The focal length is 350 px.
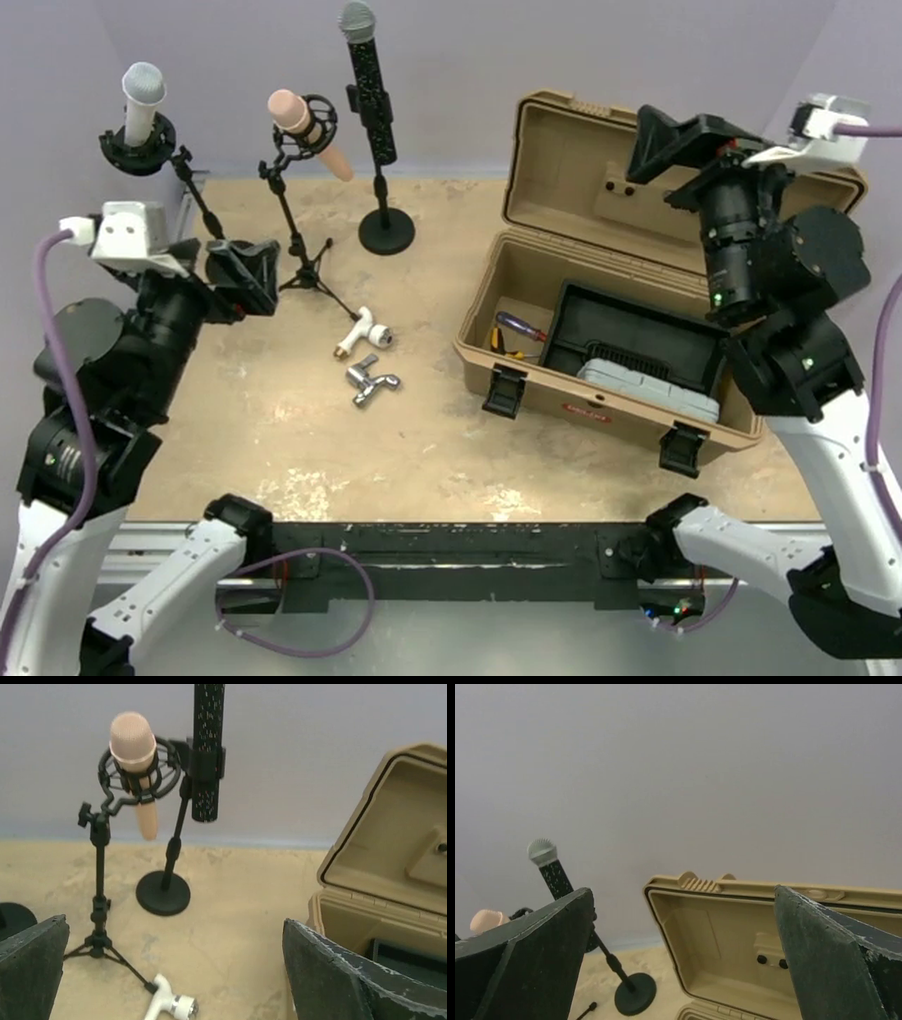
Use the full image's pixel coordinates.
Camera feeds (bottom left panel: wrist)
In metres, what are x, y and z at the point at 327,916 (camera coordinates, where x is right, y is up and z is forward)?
(0.170, -0.107, 0.590)

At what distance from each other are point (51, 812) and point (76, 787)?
8.2 centimetres

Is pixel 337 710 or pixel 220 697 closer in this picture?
pixel 220 697

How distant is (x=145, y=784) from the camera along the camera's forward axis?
16.16 inches

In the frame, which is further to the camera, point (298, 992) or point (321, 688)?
point (321, 688)

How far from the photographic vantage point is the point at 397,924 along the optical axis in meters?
0.58

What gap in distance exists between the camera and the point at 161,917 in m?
0.66

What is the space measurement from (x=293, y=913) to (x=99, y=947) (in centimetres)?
41.7

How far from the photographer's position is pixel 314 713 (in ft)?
2.30

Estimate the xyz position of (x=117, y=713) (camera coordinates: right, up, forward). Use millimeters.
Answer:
(-189, 243, 615)

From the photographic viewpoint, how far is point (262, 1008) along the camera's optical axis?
59.0cm

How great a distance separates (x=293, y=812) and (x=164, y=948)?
456mm

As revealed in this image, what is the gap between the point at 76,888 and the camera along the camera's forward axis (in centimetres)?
65.8

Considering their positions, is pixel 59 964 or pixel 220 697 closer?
pixel 59 964

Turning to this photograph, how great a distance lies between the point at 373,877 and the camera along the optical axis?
23.62 inches

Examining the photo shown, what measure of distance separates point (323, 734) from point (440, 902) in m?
0.38

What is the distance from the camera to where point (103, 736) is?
0.64 meters
